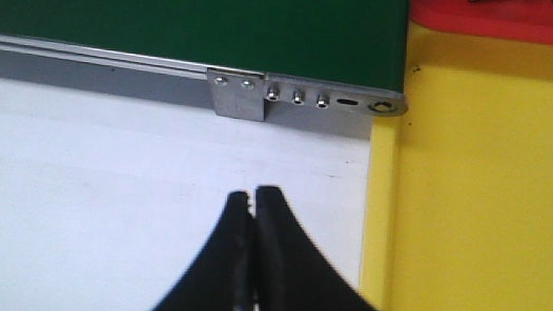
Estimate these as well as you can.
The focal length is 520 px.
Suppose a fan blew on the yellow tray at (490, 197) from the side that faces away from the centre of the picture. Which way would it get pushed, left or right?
left
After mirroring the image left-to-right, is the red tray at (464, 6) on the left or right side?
left
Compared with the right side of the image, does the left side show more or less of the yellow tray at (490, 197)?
less
